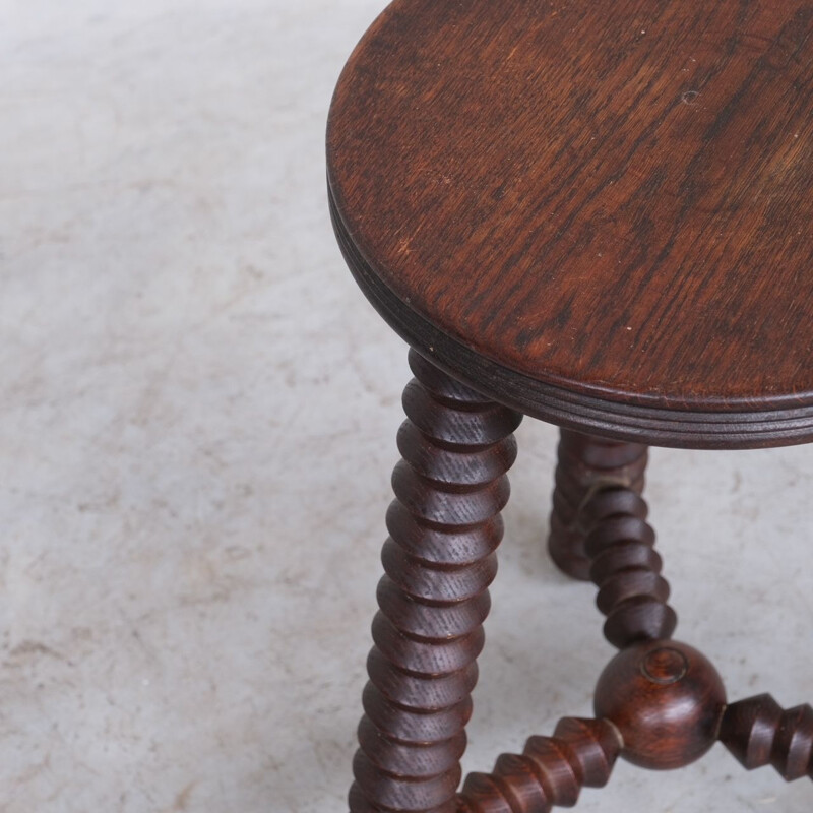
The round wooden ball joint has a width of 0.07 metres.
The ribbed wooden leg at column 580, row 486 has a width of 0.05 metres.
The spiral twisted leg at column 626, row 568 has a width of 0.04 metres.
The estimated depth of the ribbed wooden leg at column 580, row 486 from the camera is 1.30 metres.
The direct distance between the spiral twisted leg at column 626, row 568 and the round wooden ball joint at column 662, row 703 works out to 0.11 metres.
